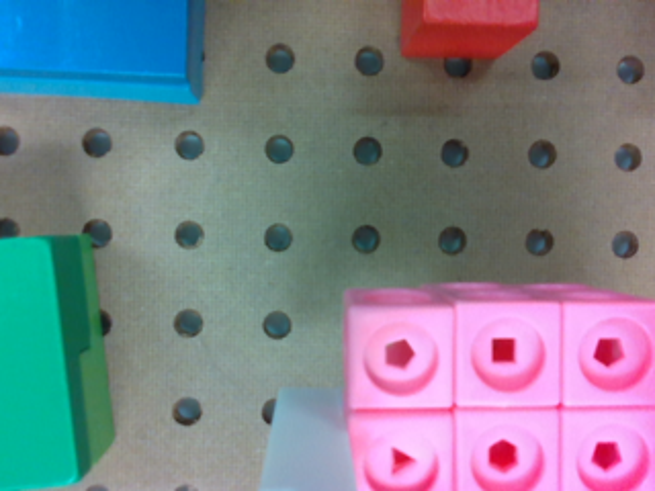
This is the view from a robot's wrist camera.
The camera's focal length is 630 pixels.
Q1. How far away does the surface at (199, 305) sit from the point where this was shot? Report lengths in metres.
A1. 0.179 m

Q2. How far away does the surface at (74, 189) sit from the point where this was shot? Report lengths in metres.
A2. 0.177 m

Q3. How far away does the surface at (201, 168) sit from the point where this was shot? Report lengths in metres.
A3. 0.178 m

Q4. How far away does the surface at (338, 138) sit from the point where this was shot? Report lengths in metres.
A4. 0.180 m

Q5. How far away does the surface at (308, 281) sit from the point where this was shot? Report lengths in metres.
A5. 0.181 m

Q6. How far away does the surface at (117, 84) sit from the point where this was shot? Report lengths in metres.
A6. 0.157 m

